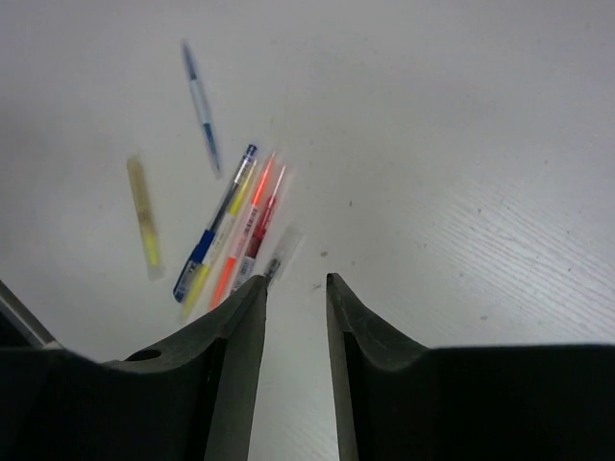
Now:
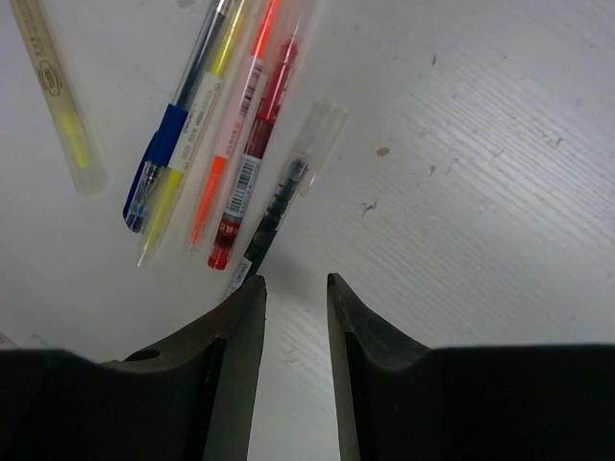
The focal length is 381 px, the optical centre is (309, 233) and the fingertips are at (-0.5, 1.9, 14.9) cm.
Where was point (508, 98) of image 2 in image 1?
[393, 222]
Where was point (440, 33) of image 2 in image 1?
[353, 189]
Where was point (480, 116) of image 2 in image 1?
[379, 232]
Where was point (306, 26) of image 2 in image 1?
[281, 188]
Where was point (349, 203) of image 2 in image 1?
[305, 284]
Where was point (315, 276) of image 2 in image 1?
[285, 332]
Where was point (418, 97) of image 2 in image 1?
[343, 223]
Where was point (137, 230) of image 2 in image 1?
[180, 300]
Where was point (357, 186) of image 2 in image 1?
[310, 274]
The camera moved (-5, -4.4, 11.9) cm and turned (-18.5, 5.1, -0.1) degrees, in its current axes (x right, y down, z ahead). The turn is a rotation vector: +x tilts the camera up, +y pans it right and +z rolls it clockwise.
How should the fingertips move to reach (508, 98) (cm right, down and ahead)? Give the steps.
In image 1: (393, 222)
Lens distortion: small
With the camera's turn undone = (393, 222) rotated by (18.5, -5.1, 0.1) degrees = (362, 94)
Parallax in x = 362 - 508 = -146 px
Pixels from centre = 362 - 309 = 53 px
Depth = (focal length * move right - pixels from centre * move ahead) / parallax = (381 * (-5) - 53 * 11.9) / (-146) = (-1905 - 630.7) / (-146) = -2535.7 / (-146) = 17.4 cm
Right of the camera: about 9.3 cm
Down from the camera: about -6.2 cm
From the fingertips = (right, down, depth) - fingertips = (9.3, -6.2, 17.4) - (-0.5, 1.9, 14.9) = (9.8, -8.1, 2.5) cm
Between the fingers? no
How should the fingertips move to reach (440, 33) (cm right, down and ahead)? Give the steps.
In image 1: (353, 189)
Lens distortion: small
With the camera's turn undone = (353, 189) rotated by (18.5, -5.1, 0.1) degrees = (321, 55)
Parallax in x = 321 - 440 = -119 px
Pixels from centre = 321 - 309 = 12 px
Depth = (focal length * move right - pixels from centre * move ahead) / parallax = (381 * (-5) - 12 * 11.9) / (-119) = (-1905 - 142.8) / (-119) = -2047.8 / (-119) = 17.2 cm
Right of the camera: about 6.0 cm
Down from the camera: about -9.2 cm
From the fingertips = (right, down, depth) - fingertips = (6.0, -9.2, 17.2) - (-0.5, 1.9, 14.9) = (6.5, -11.1, 2.3) cm
Between the fingers? no
